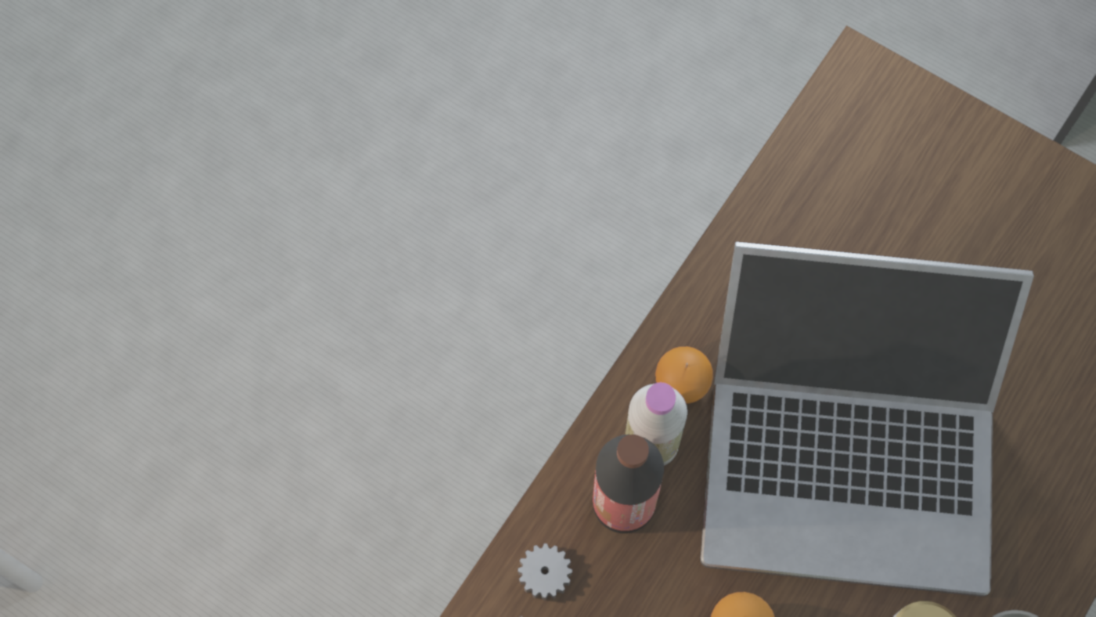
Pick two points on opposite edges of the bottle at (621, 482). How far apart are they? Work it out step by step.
Actual size ~ 6.4 cm
Endpoints: (595, 480), (659, 487)
Apparent size = sqrt((659 - 595)**2 + (487 - 480)**2) = 64 px
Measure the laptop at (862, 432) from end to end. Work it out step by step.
Actual size ~ 34.6 cm
Endpoints: (847, 582), (881, 256)
Apparent size = sqrt((881 - 847)**2 + (582 - 256)**2) = 328 px
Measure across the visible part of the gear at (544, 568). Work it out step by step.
Actual size ~ 5.7 cm
Endpoints: (544, 544), (544, 599)
Apparent size = 599 - 544 = 55 px
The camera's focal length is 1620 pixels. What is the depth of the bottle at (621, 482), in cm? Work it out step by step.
Distance from the camera = focal length * actual size / apparent size = 1620 * 6.4 / 64 = 162.0 cm
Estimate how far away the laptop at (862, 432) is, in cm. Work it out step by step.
Distance from the camera = focal length * actual size / apparent size = 1620 * 34.6 / 328 = 170.9 cm
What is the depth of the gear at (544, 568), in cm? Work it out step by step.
Distance from the camera = focal length * actual size / apparent size = 1620 * 5.7 / 55 = 167.9 cm
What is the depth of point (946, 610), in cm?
159.9
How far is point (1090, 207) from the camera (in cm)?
187.0
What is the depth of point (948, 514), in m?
1.73
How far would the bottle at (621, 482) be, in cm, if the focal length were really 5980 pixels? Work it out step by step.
Distance from the camera = focal length * actual size / apparent size = 5980 * 6.4 / 64 = 598.0 cm
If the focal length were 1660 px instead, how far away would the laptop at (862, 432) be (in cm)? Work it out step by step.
Distance from the camera = focal length * actual size / apparent size = 1660 * 34.6 / 328 = 175.1 cm
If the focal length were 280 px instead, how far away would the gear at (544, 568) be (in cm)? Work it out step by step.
Distance from the camera = focal length * actual size / apparent size = 280 * 5.7 / 55 = 29.0 cm
